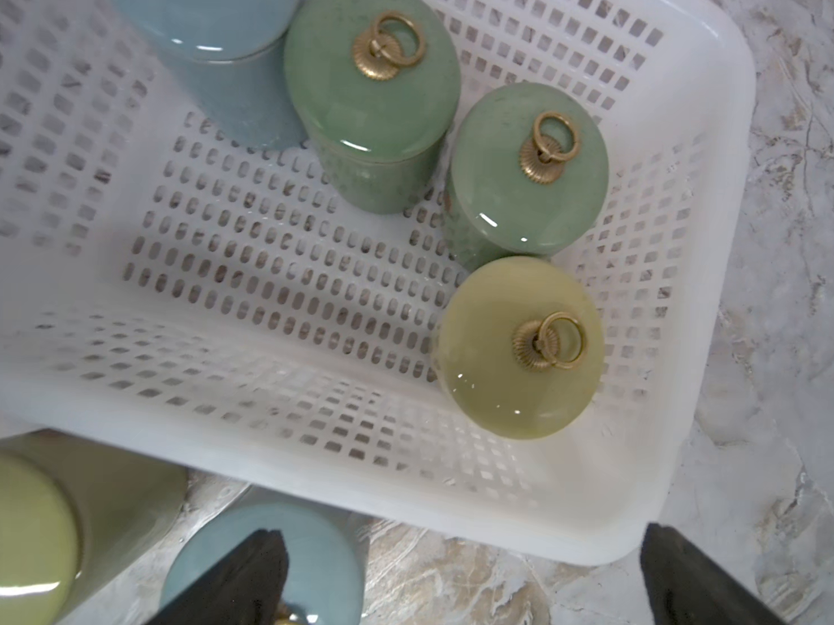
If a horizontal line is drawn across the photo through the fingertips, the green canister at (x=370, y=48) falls above it.
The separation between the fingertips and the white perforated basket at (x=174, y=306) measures 23 centimeters.
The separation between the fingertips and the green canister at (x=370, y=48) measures 18 centimeters.
